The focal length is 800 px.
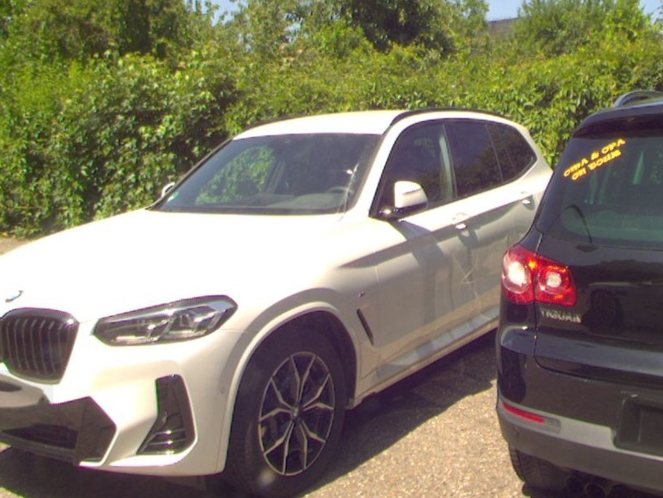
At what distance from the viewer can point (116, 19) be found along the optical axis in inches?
650

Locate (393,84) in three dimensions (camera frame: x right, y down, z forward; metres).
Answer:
(0.76, -1.89, 9.49)

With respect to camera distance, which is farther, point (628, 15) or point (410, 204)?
point (628, 15)

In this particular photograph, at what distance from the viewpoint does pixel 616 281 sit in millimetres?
2554

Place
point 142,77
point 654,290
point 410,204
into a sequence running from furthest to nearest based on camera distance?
point 142,77, point 410,204, point 654,290

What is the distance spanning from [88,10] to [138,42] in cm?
124

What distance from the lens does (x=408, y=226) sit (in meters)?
4.38

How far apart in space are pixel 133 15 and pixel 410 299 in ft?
47.9

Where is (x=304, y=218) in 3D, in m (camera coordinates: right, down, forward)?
(-0.13, -0.15, 4.15)

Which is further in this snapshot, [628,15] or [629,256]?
[628,15]

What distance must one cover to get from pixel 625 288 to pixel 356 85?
26.0 ft

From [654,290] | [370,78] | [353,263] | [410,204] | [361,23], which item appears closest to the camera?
[654,290]

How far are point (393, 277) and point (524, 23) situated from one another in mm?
25791

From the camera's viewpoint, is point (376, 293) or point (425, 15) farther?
point (425, 15)

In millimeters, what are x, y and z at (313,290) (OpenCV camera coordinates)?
(-71, 171, 3631)

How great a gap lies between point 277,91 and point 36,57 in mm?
11704

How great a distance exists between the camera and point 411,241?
4.32 metres

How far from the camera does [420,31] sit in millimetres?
16067

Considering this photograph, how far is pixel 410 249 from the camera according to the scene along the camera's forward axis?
14.2 feet

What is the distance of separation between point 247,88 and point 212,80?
742 millimetres

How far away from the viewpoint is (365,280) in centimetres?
398

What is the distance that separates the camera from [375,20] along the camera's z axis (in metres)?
15.5

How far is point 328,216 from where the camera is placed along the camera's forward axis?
163 inches
